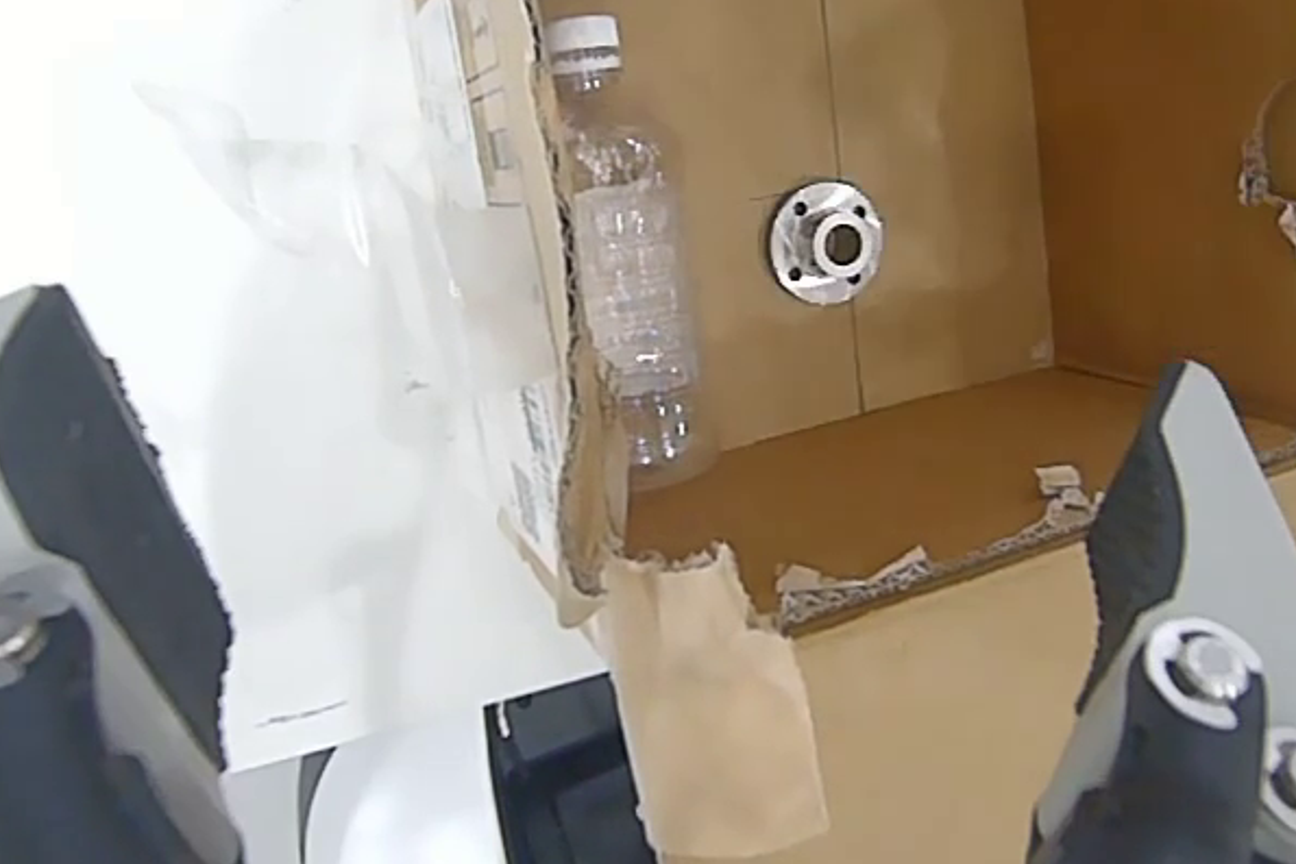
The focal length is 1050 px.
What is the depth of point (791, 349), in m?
0.485
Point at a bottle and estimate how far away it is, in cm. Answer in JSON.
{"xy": [628, 212], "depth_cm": 41.2}
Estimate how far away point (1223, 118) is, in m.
0.411
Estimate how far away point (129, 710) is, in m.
0.080
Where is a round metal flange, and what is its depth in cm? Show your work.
Position in the image: (820, 236)
Edge pixels: (826, 179), (826, 303)
Size in the image = 303 - 179 = 124 px
True size ≈ 5.6 cm
Distance from the camera = focal length * true size / size in the image = 1050 * 5.6 / 124 = 47.4 cm
